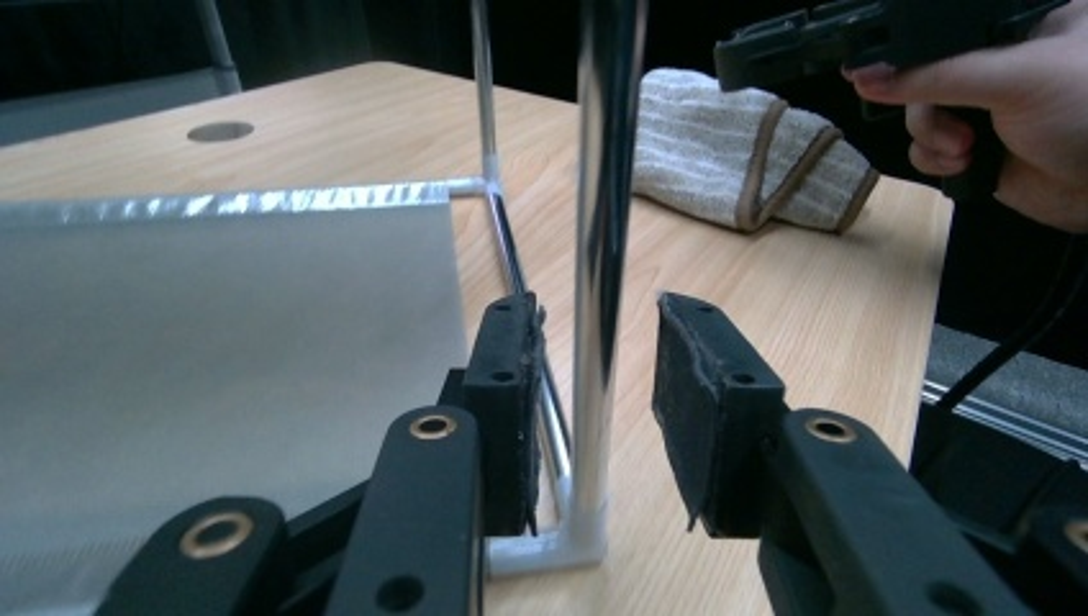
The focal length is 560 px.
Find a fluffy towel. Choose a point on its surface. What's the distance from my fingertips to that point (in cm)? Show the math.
Where the fingertips would meet: pixel (592, 346), depth ≈ 11.4 cm
Fluffy towel: pixel (745, 160), depth ≈ 35.2 cm
Forward = object depth − fingertip depth = 35.2 − 11.4 = 23.8 cm
Right of the fingertips ≈ 11.7 cm
Down from the fingertips ≈ -10.2 cm
Total distance = √(forward² + right² + down²) = √(23.8² + 11.7² + (-10.2)²) = 28.4 cm
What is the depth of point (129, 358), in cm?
23.7
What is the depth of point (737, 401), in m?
0.073
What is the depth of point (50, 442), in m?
0.200
